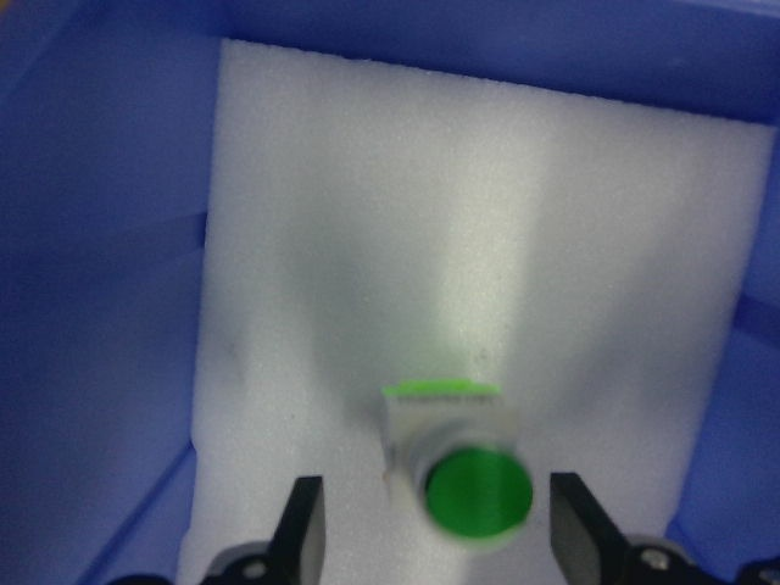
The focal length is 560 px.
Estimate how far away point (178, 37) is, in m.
0.16
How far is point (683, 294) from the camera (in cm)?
20.6
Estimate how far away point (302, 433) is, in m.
0.22
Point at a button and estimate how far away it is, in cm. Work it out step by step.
Location: (460, 457)
Edges: (478, 446), (478, 539)
Size in pixels = 539 - 446 = 93 px
Physical size ~ 2.8 cm
Depth = focal length * physical size / size in pixels = 560 * 2.8 / 93 = 16.9 cm
